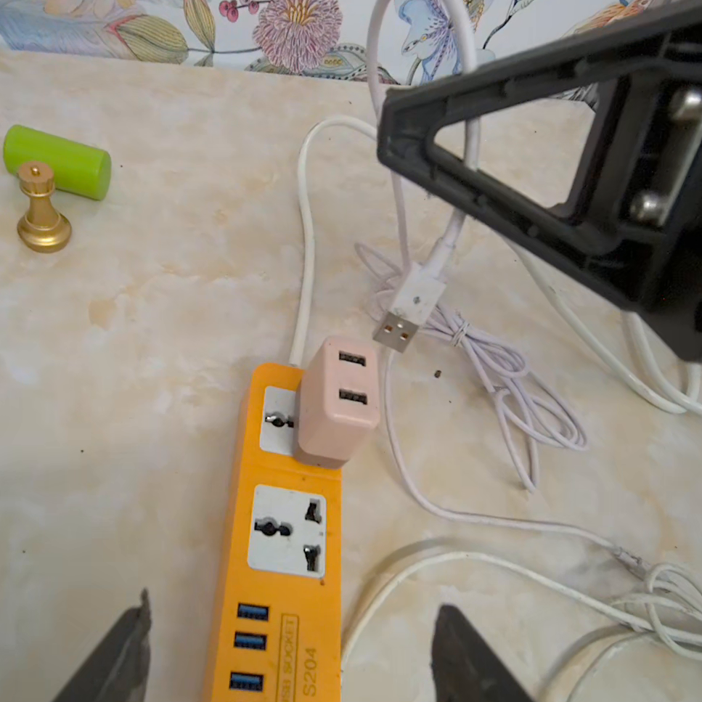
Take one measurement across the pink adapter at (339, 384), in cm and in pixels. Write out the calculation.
Actual size ≈ 5.4 cm
Opposite edges: (336, 466), (342, 336)
Apparent size = √((342 − 336)² + (466 − 336)²) = 130 px
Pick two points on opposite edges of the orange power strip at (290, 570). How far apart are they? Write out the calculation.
Actual size ≈ 4.9 cm
Opposite edges: (223, 566), (340, 573)
Apparent size = √((340 − 223)² + (573 − 566)²) = 117 px
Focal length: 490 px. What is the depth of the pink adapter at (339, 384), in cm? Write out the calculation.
Depth = focal length × actual size ÷ apparent size = 490 × 5.4 ÷ 130 = 20.4 cm
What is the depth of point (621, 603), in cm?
26.5
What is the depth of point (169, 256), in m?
0.318
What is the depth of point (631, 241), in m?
0.114
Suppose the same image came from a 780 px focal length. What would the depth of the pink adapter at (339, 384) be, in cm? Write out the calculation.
Depth = focal length × actual size ÷ apparent size = 780 × 5.4 ÷ 130 = 32.4 cm
